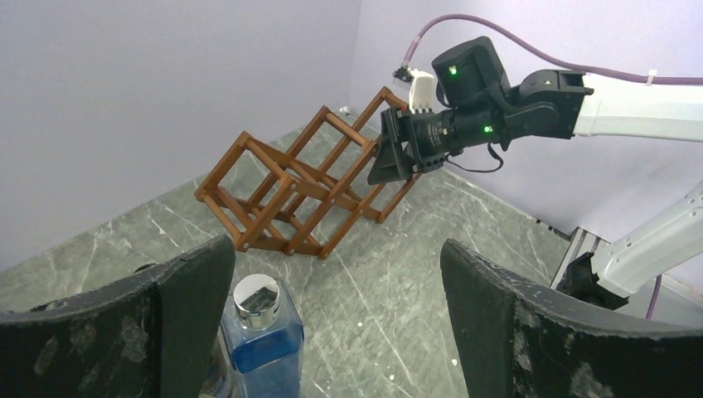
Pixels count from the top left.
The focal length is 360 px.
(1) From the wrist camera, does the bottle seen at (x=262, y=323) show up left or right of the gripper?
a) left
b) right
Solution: a)
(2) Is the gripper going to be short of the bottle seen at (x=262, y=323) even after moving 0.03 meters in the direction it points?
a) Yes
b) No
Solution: b)
